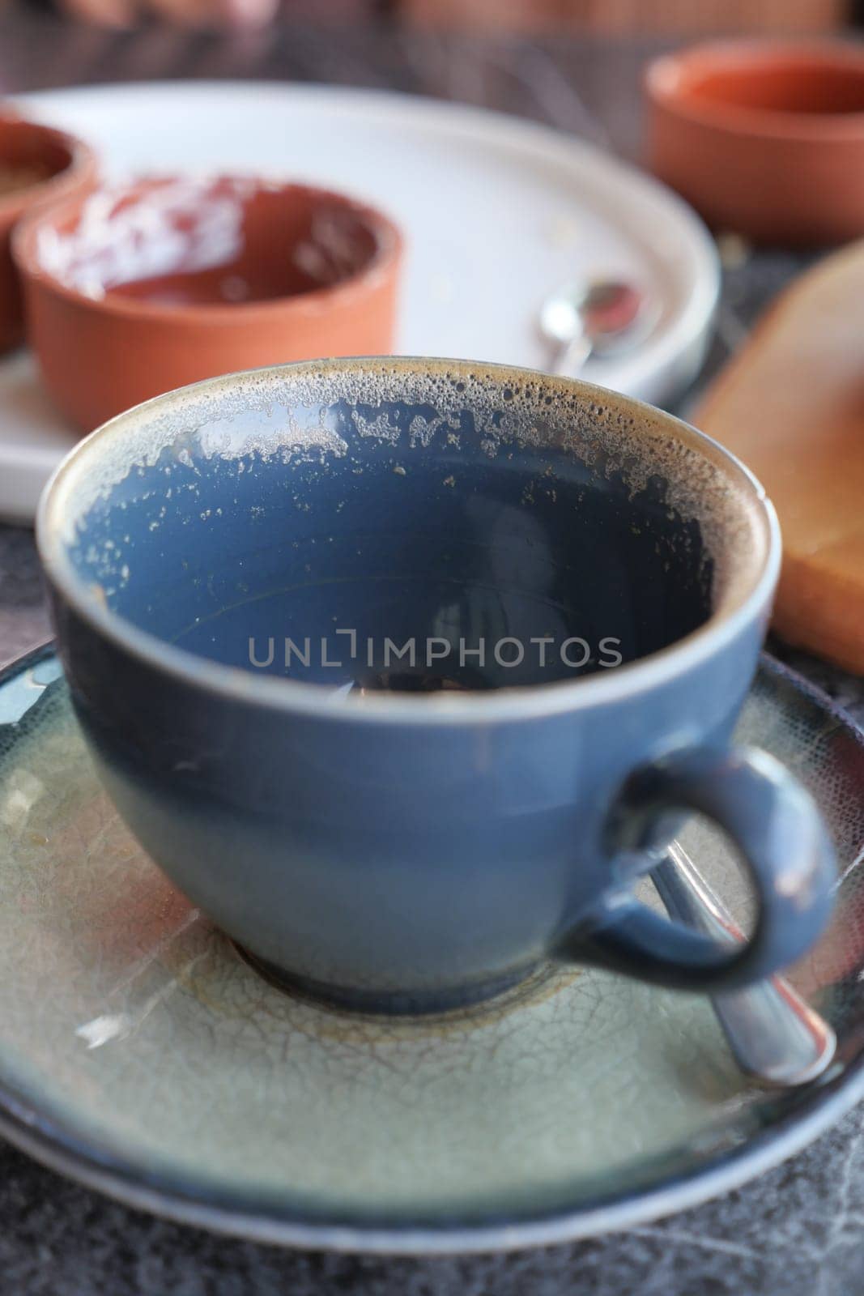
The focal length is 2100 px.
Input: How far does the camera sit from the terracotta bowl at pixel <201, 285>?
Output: 50.4 centimetres, roughly.
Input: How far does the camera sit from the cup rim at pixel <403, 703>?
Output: 24.6 centimetres, roughly.
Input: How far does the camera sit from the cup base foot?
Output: 28.3 centimetres, roughly.
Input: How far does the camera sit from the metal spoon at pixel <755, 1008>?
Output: 28.1 centimetres, roughly.
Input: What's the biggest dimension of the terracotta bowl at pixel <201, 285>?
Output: Roughly 8.5 centimetres at its longest.
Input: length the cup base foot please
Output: Around 3.9 centimetres, longest side.
